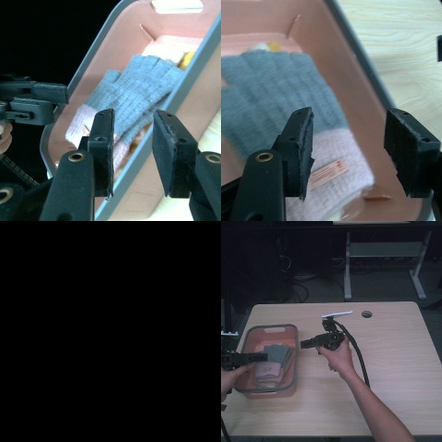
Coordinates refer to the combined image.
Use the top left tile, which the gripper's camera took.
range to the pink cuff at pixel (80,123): 25cm
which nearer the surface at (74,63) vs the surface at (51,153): the surface at (51,153)
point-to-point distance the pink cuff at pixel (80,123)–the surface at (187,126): 13cm
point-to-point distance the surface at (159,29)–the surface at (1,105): 25cm
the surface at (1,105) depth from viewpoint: 19cm
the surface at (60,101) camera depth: 24cm
